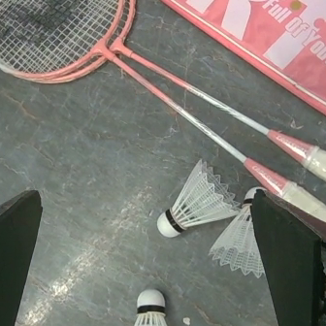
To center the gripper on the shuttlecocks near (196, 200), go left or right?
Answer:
right
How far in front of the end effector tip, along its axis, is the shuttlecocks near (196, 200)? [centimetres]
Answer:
11 cm
